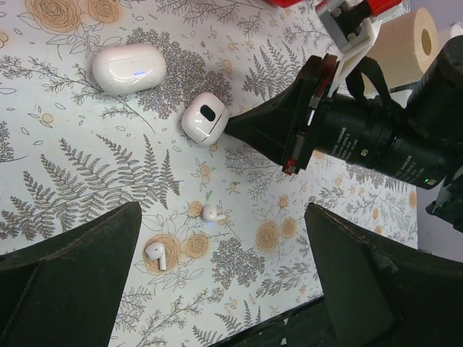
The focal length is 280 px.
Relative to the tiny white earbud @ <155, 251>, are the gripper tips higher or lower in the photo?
higher
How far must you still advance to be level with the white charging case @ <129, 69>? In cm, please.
approx. 14.6 cm
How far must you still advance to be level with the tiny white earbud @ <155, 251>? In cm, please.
approx. 3.5 cm
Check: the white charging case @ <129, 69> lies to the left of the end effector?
yes
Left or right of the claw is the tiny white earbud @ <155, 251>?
left
